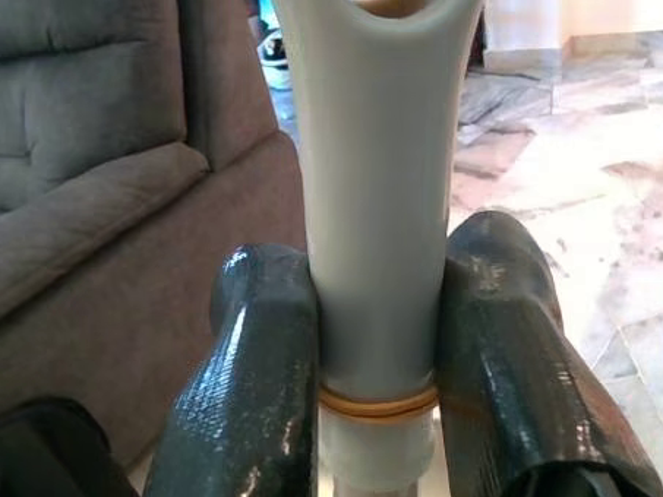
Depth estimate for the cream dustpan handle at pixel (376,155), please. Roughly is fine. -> Maybe 7 centimeters.
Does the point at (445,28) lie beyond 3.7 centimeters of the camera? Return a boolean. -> true
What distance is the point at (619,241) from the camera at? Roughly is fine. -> Looks like 133 centimeters.
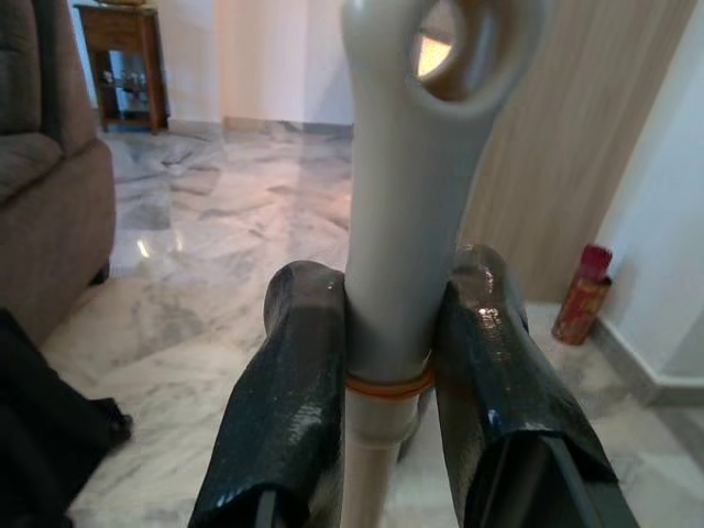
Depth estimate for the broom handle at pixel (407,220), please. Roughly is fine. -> Maybe 7 centimeters.
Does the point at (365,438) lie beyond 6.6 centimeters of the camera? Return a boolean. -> true
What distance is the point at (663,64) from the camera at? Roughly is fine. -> Looks like 116 centimeters.
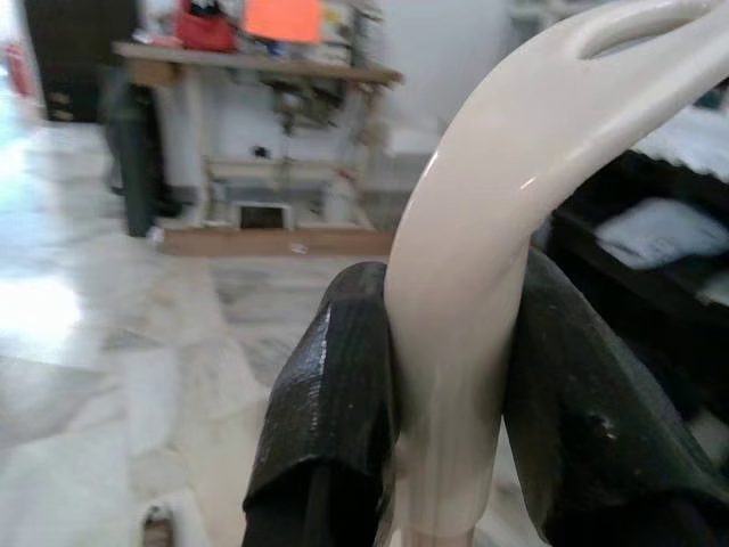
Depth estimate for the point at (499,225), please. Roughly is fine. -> Maybe 6 centimeters.
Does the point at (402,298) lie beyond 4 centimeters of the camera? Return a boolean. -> true
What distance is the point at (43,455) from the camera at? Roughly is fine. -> Looks like 93 centimeters.
